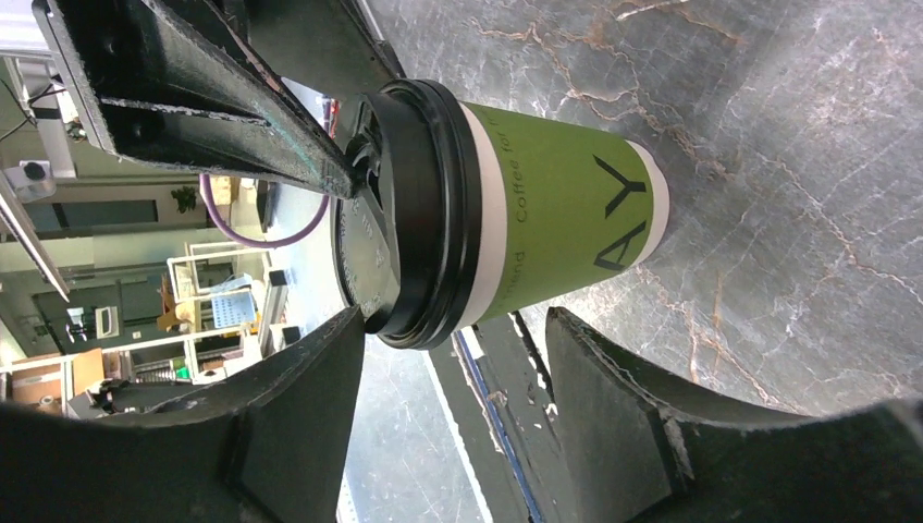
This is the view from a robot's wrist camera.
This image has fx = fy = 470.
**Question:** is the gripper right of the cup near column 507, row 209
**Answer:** nope

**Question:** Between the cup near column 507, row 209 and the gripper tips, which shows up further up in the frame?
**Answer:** In the frame, the cup near column 507, row 209 appears further up.

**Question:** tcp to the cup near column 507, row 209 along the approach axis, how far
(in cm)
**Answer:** 1.6 cm ahead.

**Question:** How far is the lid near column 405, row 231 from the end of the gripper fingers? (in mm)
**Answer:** roughly 38 mm

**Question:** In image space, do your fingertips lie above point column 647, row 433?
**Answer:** Yep.

